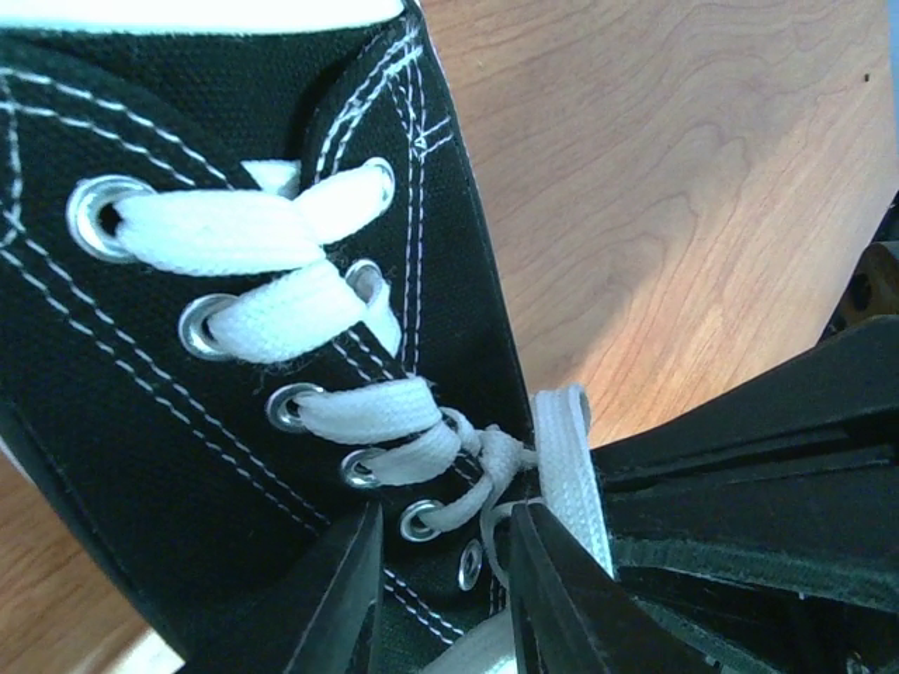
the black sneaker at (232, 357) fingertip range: 2 inches
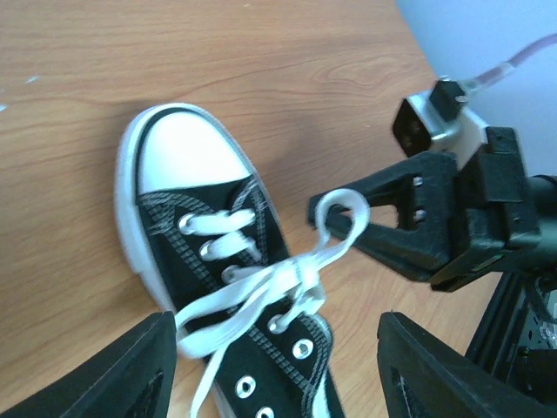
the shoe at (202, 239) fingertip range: 3 inches
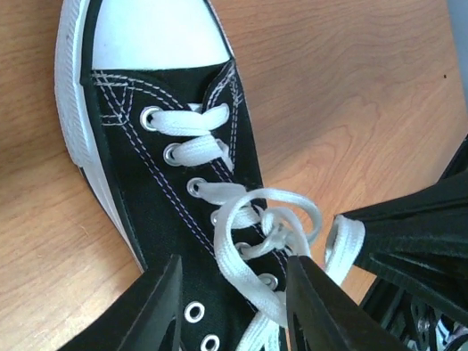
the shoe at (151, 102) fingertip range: 3 inches
